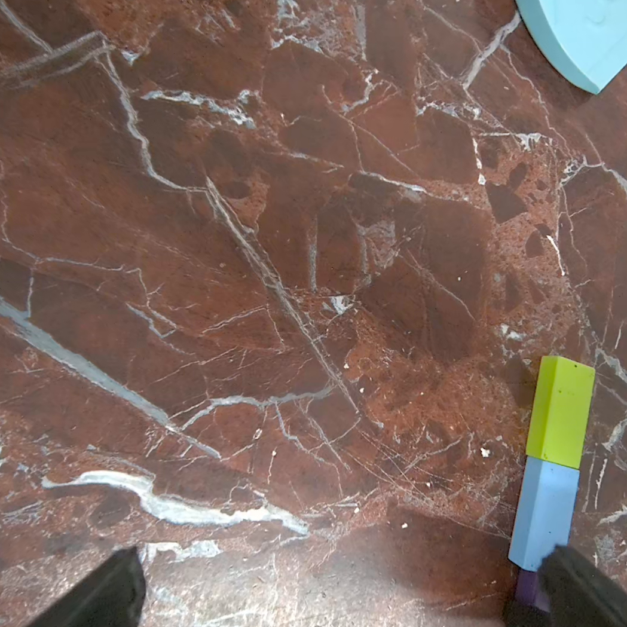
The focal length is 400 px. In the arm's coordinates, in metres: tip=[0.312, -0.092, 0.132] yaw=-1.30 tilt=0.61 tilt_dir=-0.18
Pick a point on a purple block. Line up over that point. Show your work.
Purple block: at (527, 593)
Where the gripper would land: (276, 462)
Gap right in the image ~ 0.146 m
Gap up in the image ~ -0.078 m
Image right, in the arm's axes = (cos(yaw), sin(yaw)) = (cos(-1.30), sin(-1.30)) = (0.267, -0.964)
Image up, in the arm's axes = (-sin(yaw), cos(yaw)) = (0.964, 0.267)
Move = gap right * image right + gap up * image up = 0.146 * (0.267, -0.964) + (-0.078) * (0.964, 0.267) = (-0.036, -0.162) m
Target = tip + move = (0.312, -0.092) + (-0.036, -0.162) = (0.276, -0.254) m
Distance to move = sqrt((-0.036)**2 + (-0.162)**2) = 0.166 m
Already lined up (within 0.02 m)? 0.166 >= 0.02, so no
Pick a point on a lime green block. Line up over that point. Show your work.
Lime green block: at (559, 421)
Where the gripper would land: (276, 462)
Gap right in the image ~ 0.168 m
Gap up in the image ~ 0.016 m
Image right, in the arm's axes = (cos(yaw), sin(yaw)) = (cos(-1.30), sin(-1.30)) = (0.267, -0.964)
Image up, in the arm's axes = (-sin(yaw), cos(yaw)) = (0.964, 0.267)
Move = gap right * image right + gap up * image up = 0.168 * (0.267, -0.964) + 0.016 * (0.964, 0.267) = (0.060, -0.158) m
Target = tip + move = (0.312, -0.092) + (0.060, -0.158) = (0.372, -0.250) m
Distance to move = sqrt(0.060**2 + (-0.158)**2) = 0.169 m
Already lined up (within 0.02 m)? 0.169 >= 0.02, so no
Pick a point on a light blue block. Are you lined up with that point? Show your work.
Light blue block: at (543, 520)
Where the gripper would land: (276, 462)
Gap right in the image ~ 0.156 m
Gap up in the image ~ -0.038 m
Image right, in the arm's axes = (cos(yaw), sin(yaw)) = (cos(-1.30), sin(-1.30)) = (0.267, -0.964)
Image up, in the arm's axes = (-sin(yaw), cos(yaw)) = (0.964, 0.267)
Move = gap right * image right + gap up * image up = 0.156 * (0.267, -0.964) + (-0.038) * (0.964, 0.267) = (0.005, -0.161) m
Target = tip + move = (0.312, -0.092) + (0.005, -0.161) = (0.317, -0.253) m
Distance to move = sqrt(0.005**2 + (-0.161)**2) = 0.161 m
Lined up (within 0.02 m)? 0.161 >= 0.02, so no
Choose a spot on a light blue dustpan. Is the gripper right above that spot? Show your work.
Light blue dustpan: at (591, 25)
Where the gripper would land: (276, 462)
Gap right in the image ~ 0.214 m
Gap up in the image ~ 0.271 m
Image right, in the arm's axes = (cos(yaw), sin(yaw)) = (cos(-1.30), sin(-1.30)) = (0.267, -0.964)
Image up, in the arm's axes = (-sin(yaw), cos(yaw)) = (0.964, 0.267)
Move = gap right * image right + gap up * image up = 0.214 * (0.267, -0.964) + 0.271 * (0.964, 0.267) = (0.318, -0.134) m
Target = tip + move = (0.312, -0.092) + (0.318, -0.134) = (0.630, -0.226) m
Distance to move = sqrt(0.318**2 + (-0.134)**2) = 0.345 m
Lined up (within 0.02 m)? 0.345 >= 0.02, so no
